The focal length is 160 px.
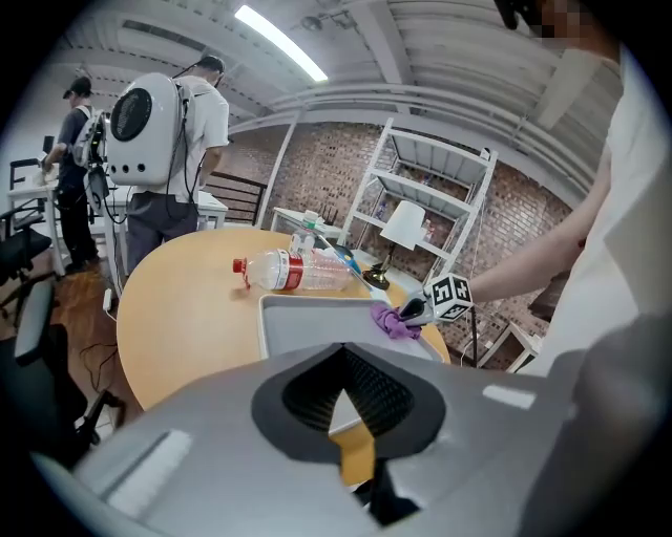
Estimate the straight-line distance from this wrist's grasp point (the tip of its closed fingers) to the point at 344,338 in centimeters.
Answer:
22.1

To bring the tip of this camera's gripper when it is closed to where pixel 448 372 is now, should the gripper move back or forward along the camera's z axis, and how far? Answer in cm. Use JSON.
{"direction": "back", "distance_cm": 5.0}

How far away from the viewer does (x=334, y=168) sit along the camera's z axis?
2065 mm

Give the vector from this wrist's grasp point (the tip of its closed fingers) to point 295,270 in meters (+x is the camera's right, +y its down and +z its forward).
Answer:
(-0.112, -0.048, 0.260)

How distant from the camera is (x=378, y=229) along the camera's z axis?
1926 mm

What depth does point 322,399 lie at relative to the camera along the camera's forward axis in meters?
0.079

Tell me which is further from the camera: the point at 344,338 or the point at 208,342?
the point at 344,338

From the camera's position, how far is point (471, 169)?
101.7 cm

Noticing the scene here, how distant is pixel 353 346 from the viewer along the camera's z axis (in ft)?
0.322

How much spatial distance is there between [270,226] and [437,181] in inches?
106.63

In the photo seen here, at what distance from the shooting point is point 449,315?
0.958 feet

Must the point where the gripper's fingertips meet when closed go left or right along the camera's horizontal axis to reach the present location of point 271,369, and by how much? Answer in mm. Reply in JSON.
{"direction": "left", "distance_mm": 43}

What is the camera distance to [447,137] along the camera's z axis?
52.89 inches

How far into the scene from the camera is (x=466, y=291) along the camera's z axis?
284mm

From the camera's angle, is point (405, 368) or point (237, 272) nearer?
point (405, 368)

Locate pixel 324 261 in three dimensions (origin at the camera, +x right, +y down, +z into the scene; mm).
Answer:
(-40, -18, 446)

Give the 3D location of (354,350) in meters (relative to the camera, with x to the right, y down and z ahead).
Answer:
(0.010, 0.053, 0.093)

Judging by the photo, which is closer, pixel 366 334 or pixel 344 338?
pixel 344 338

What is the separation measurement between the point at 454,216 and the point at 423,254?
0.544 metres

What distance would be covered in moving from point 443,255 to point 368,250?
3.363 ft

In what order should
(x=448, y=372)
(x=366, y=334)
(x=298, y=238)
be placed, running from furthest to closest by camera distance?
(x=298, y=238), (x=366, y=334), (x=448, y=372)

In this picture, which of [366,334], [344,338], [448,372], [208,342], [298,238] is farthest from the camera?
[298,238]

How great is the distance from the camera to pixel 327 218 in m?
2.225

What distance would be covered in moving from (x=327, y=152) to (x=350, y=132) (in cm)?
45.0

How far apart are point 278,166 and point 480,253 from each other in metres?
3.299

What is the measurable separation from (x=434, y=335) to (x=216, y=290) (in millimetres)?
651

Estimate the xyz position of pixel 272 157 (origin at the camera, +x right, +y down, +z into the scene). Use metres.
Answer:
(-1.290, -2.139, 2.578)
